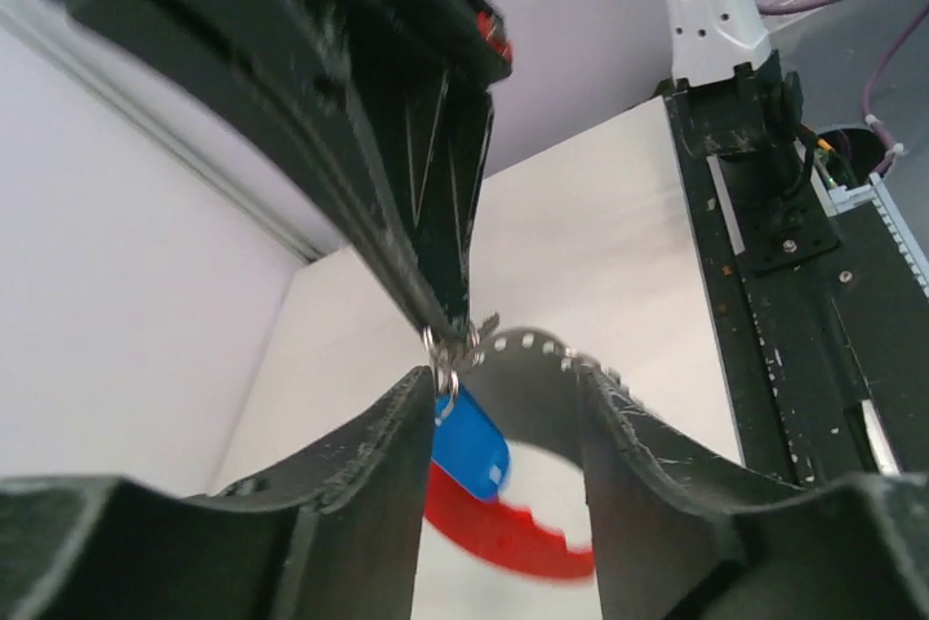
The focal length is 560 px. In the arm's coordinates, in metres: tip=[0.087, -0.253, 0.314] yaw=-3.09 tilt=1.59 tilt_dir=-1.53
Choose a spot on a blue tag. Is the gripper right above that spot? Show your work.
Blue tag: at (469, 442)
Where the gripper would land: (765, 608)
Error right in the image ≈ -0.028 m
Error up in the image ≈ -0.001 m
Image right, in the arm's axes = (cos(yaw), sin(yaw)) = (cos(-3.09), sin(-3.09)) = (-0.999, -0.052)
Image up, in the arm's axes = (-sin(yaw), cos(yaw)) = (0.052, -0.999)
Move = error right * image right + error up * image up = -0.028 * (-0.999, -0.052) + (-0.001) * (0.052, -0.999) = (0.028, 0.002) m
New position = tip + move = (0.087, -0.253) + (0.028, 0.002) = (0.115, -0.251) m
Distance to move = sqrt(0.028^2 + 0.002^2) = 0.028 m
Lined up (within 0.02 m)? 0.028 >= 0.02, so no
